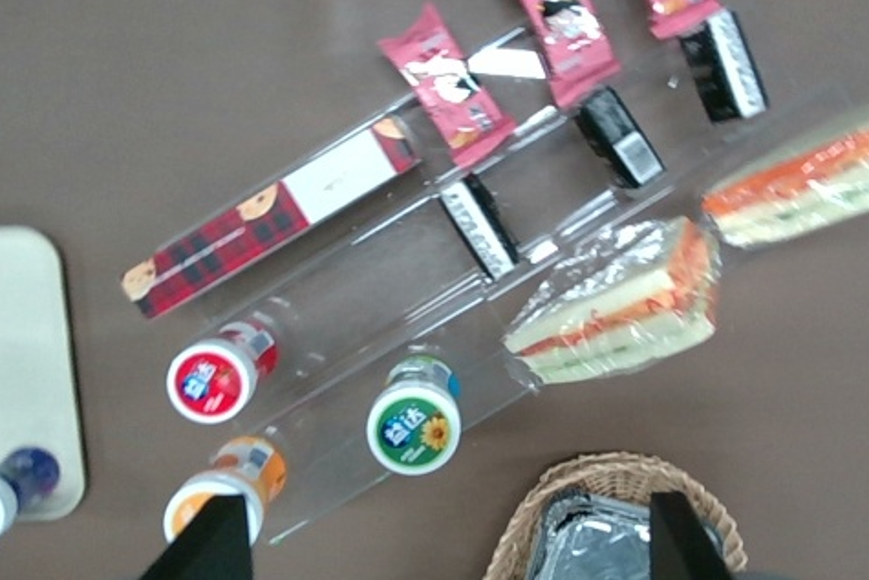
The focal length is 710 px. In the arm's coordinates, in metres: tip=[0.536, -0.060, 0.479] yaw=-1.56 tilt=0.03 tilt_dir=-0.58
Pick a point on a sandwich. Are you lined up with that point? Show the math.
Sandwich: pixel (840, 167)
Where the gripper would land: (482, 264)
Gap right in the picture ≈ 0.219 m
Gap up in the picture ≈ 0.078 m
Picture right, in the arm's axes = (cos(yaw), sin(yaw)) = (cos(-1.56), sin(-1.56)) = (0.011, -1.000)
Picture up, in the arm's axes = (-sin(yaw), cos(yaw)) = (1.000, 0.011)
Move = gap right × picture right + gap up × picture up = 0.219 × (0.011, -1.000) + 0.078 × (1.000, 0.011) = (0.080, -0.218) m
New position = tip + move = (0.536, -0.060) + (0.080, -0.218) = (0.616, -0.278) m
Length of the move = √(0.080² + (-0.218)²) = 0.232 m
Lined up (within 0.02 m)? 0.232 ≥ 0.02, so no
